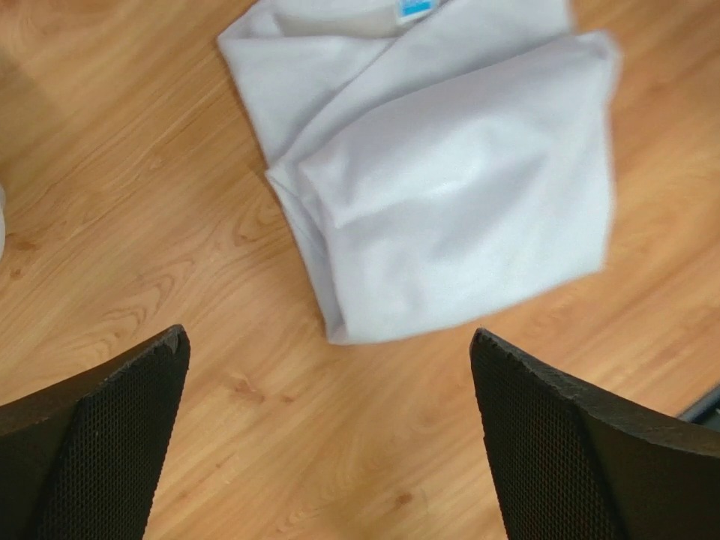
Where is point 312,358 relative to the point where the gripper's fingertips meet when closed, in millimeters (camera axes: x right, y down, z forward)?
(-26, 44, 209)

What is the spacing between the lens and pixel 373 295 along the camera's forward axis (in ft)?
1.013

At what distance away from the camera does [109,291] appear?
1.029 ft

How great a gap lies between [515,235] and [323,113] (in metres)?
0.140

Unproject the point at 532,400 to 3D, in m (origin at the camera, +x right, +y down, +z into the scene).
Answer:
(0.036, 0.027, 0.103)

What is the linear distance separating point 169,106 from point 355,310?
0.170 metres

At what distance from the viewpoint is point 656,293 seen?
1.325 ft

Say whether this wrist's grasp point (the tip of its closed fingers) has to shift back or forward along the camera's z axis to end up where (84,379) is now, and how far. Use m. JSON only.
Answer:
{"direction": "back", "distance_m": 0.055}

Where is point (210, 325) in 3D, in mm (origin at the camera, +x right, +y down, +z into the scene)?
(-105, 39, 334)

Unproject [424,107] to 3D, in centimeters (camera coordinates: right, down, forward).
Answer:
(3.8, -9.6, 29.1)

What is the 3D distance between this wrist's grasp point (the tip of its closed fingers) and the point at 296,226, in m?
0.183

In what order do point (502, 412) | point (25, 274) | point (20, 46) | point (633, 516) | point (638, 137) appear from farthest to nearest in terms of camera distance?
point (638, 137), point (25, 274), point (20, 46), point (502, 412), point (633, 516)

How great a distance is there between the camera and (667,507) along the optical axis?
2.48 inches

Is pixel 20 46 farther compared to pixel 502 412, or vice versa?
pixel 20 46

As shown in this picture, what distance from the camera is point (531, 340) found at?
0.392 meters

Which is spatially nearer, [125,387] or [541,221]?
[125,387]

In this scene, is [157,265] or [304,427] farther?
[304,427]

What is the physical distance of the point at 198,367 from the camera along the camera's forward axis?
34.1cm

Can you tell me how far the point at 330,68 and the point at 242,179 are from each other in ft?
0.290

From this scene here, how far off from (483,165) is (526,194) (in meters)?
0.033

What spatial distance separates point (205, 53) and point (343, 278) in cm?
16.0

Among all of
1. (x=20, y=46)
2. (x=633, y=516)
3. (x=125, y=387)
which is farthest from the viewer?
(x=20, y=46)

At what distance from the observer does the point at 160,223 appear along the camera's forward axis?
0.309 metres

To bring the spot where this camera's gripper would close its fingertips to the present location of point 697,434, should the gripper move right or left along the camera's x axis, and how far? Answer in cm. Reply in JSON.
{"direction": "right", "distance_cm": 6.1}

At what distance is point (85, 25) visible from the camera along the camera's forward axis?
27.0cm

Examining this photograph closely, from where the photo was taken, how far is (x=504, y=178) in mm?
294

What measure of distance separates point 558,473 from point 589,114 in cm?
26.2
